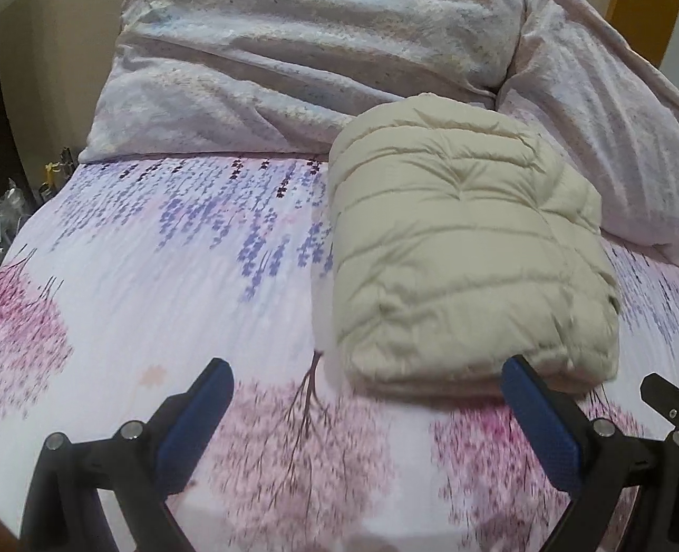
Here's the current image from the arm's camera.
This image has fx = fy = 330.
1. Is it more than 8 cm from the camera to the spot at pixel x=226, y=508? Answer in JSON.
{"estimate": true}
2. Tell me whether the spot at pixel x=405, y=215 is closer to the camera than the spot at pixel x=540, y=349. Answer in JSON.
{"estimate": false}
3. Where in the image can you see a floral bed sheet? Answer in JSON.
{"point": [170, 270]}
